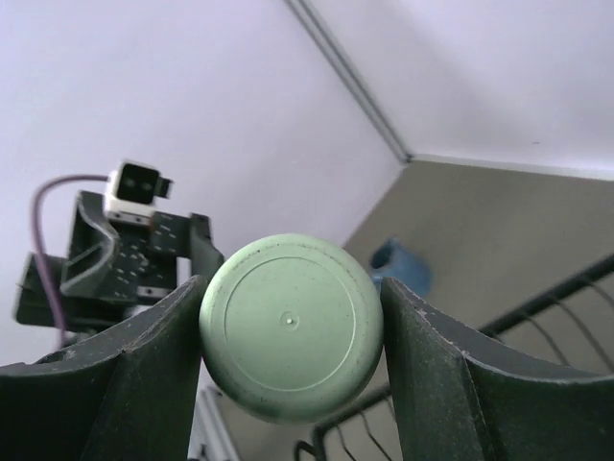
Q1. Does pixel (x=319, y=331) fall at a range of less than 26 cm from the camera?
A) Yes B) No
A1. A) Yes

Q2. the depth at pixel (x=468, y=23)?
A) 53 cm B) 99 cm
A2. A) 53 cm

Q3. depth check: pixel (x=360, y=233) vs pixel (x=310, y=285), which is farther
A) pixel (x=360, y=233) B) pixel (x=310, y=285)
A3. A) pixel (x=360, y=233)

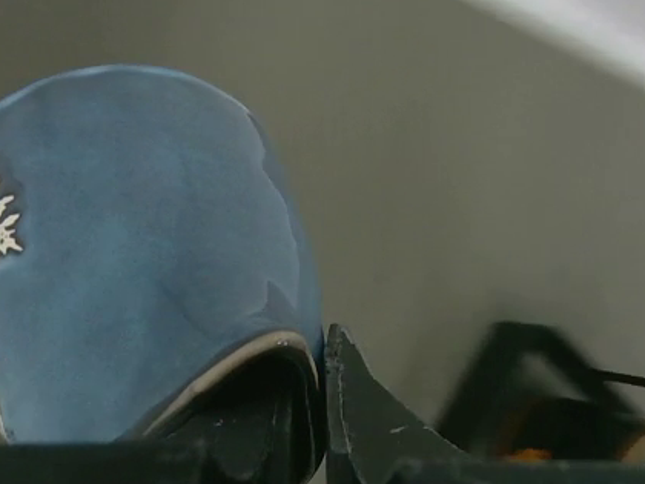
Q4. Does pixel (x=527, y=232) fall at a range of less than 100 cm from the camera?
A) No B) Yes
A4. B) Yes

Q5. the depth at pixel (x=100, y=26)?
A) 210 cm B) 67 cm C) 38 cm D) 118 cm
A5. C) 38 cm

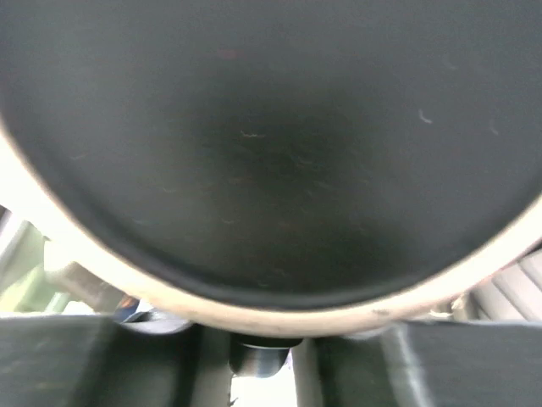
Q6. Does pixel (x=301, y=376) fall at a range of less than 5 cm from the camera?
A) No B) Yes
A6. A) No

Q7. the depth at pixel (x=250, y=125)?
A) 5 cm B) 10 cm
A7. A) 5 cm

